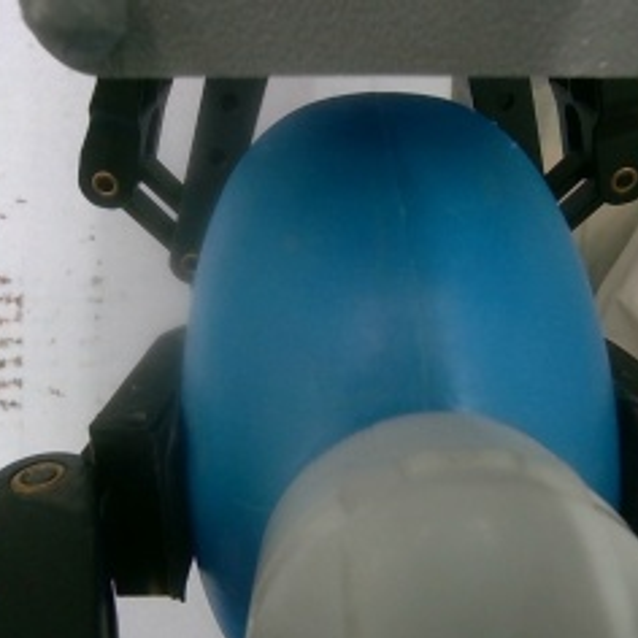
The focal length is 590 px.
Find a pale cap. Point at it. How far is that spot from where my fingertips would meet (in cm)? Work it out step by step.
Where the fingertips would meet: pixel (372, 364), depth ≈ 11.4 cm
Pale cap: pixel (452, 539), depth ≈ 5.0 cm
Forward = object depth - fingertip depth = 5.0 - 11.4 = -6.4 cm
Right of the fingertips ≈ 0.2 cm
Down from the fingertips ≈ 1.1 cm
Distance = √(forward² + right² + down²) = √((-6.4)² + 0.2² + 1.1²) = 6.5 cm
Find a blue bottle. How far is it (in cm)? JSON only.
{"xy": [398, 312], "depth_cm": 6.7}
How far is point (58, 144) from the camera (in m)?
0.308
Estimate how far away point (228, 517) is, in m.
0.071
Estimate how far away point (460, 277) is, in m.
0.069
